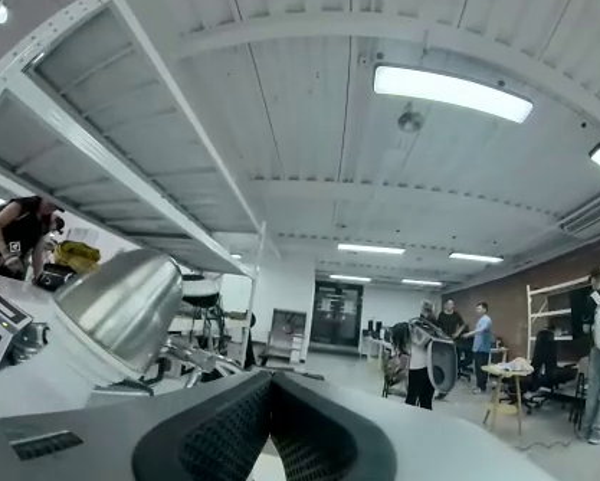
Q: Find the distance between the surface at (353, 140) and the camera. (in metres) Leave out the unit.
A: 2.09
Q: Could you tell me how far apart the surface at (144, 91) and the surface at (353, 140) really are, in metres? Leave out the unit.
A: 1.88
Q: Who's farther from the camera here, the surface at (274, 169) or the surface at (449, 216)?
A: surface at (449, 216)
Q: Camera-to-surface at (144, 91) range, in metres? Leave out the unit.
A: 0.62
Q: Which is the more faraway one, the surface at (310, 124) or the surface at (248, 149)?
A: surface at (248, 149)
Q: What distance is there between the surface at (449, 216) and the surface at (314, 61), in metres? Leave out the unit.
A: 2.89
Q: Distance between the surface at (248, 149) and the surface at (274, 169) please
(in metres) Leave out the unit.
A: 0.43
